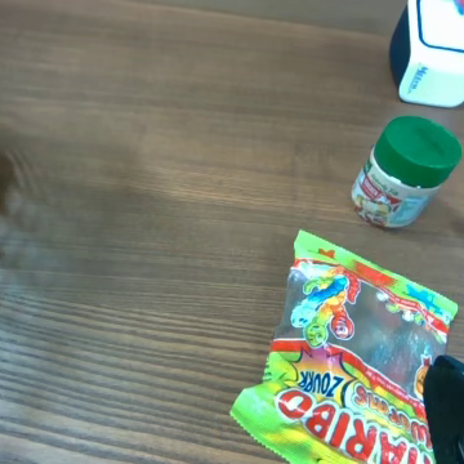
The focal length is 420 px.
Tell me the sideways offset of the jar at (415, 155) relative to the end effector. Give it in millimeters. 166 mm right
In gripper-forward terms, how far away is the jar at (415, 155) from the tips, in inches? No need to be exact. 10 in
